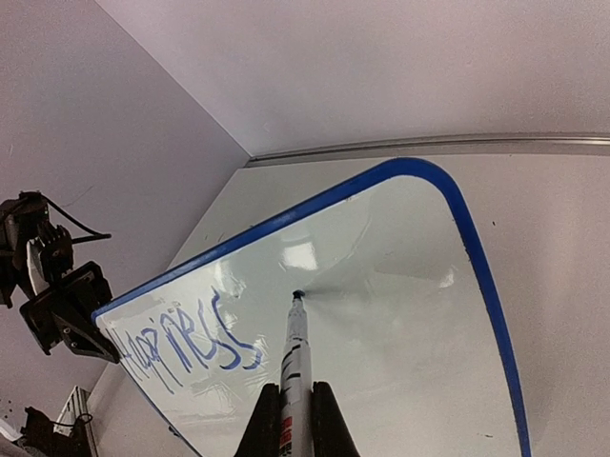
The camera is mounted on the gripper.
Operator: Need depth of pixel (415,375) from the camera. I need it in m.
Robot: Roughly 0.136 meters.
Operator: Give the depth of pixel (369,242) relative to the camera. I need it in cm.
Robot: Estimated at 12.2 centimeters.
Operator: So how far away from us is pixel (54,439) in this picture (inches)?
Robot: Estimated at 16.4 inches.
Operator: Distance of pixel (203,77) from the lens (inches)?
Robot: It's 25.0 inches away.
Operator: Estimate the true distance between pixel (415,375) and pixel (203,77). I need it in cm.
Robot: About 68.4 centimeters, straight-line.
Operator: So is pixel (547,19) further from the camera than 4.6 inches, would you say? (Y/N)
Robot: Y
